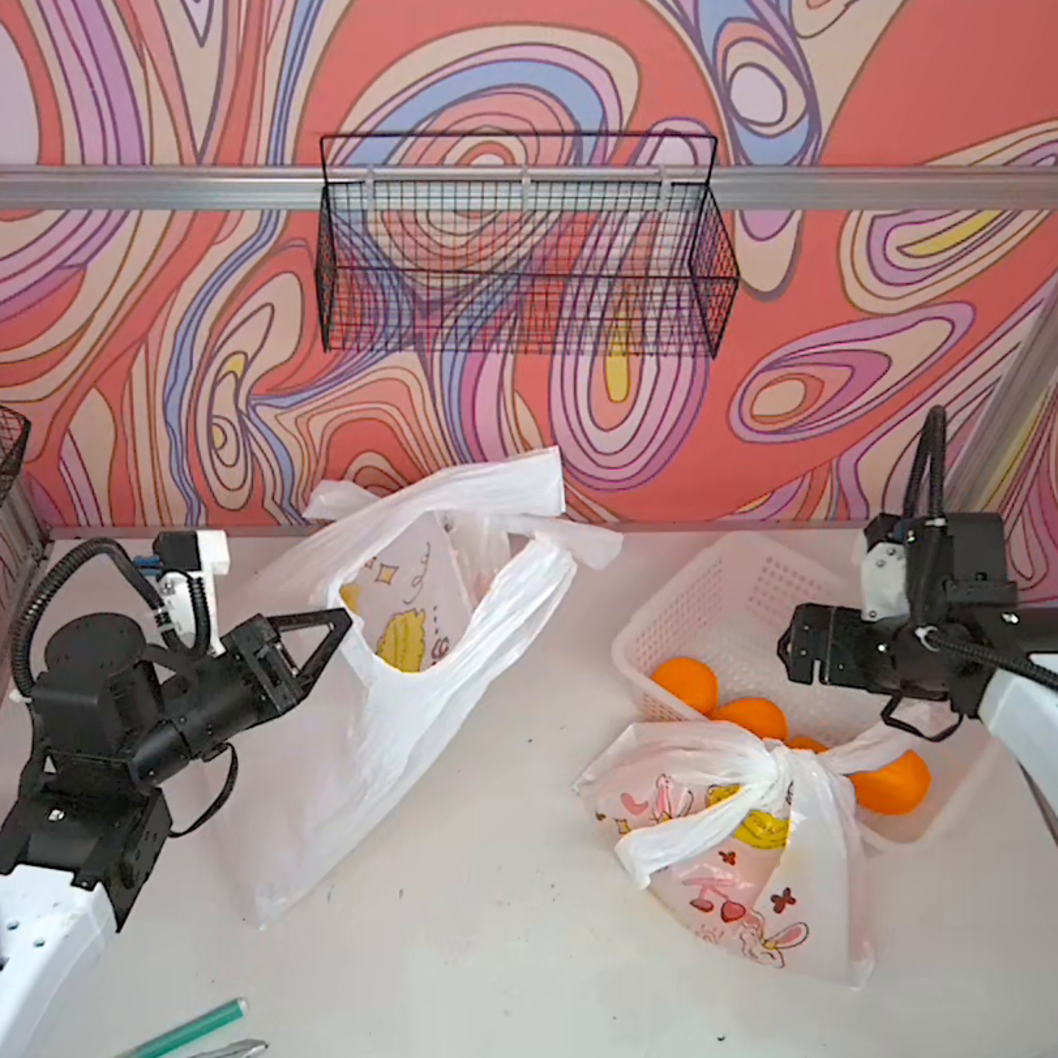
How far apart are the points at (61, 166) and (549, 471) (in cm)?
56.7
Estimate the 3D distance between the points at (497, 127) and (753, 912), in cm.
75.3
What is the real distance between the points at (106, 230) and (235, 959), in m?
0.714
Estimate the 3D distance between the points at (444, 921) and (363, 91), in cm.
77.3
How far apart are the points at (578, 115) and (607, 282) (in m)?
0.177
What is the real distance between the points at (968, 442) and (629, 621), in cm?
52.4
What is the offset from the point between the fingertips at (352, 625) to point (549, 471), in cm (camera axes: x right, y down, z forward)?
15.1, -12.2, 5.0
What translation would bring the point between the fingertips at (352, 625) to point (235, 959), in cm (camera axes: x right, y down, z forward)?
-11.1, 28.5, 10.7
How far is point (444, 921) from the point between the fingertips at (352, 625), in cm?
35.3
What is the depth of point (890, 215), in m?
0.961
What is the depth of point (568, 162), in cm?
92.6
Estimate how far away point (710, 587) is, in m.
1.076
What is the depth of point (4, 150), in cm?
89.7
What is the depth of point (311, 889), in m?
0.823
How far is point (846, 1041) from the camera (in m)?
0.835
